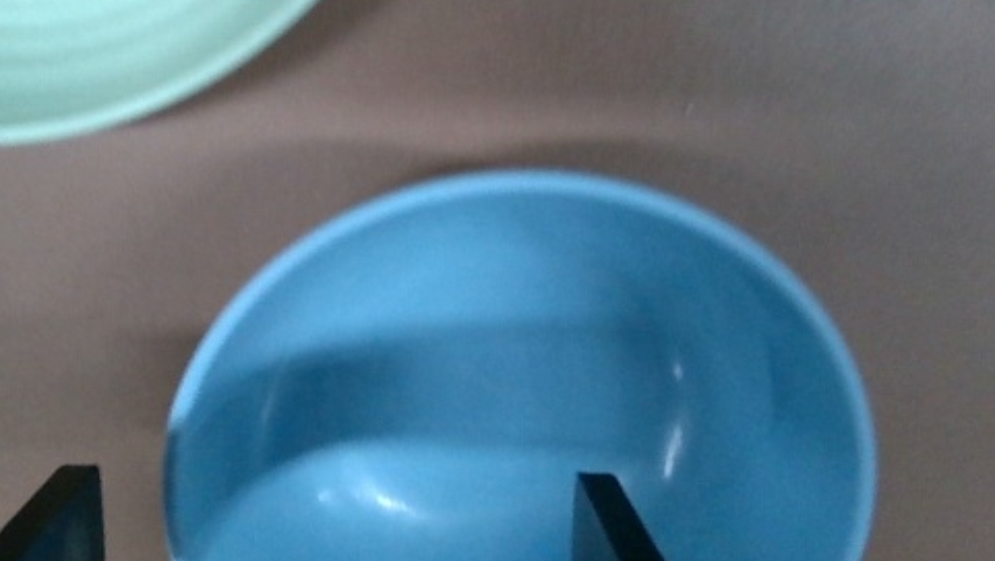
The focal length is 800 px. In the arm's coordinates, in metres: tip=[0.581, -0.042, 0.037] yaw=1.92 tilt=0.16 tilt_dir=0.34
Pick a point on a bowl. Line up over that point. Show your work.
Bowl: pixel (549, 410)
Spot straight below the gripper: (347, 430)
Gap right in the picture ~ 0.049 m
Gap up in the picture ~ 0.004 m
Picture right, in the arm's axes = (cos(yaw), sin(yaw)) = (cos(1.92), sin(1.92)) = (-0.342, 0.940)
Picture up, in the arm's axes = (-sin(yaw), cos(yaw)) = (-0.940, -0.342)
Move = gap right * picture right + gap up * picture up = 0.049 * (-0.342, 0.940) + 0.004 * (-0.940, -0.342) = (-0.021, 0.045) m
Goal = tip + move = (0.581, -0.042) + (-0.021, 0.045) = (0.560, 0.003) m
Distance to move = sqrt((-0.021)**2 + 0.045**2) = 0.050 m
Already lined up (within 0.02 m)? 0.050 >= 0.02, so no
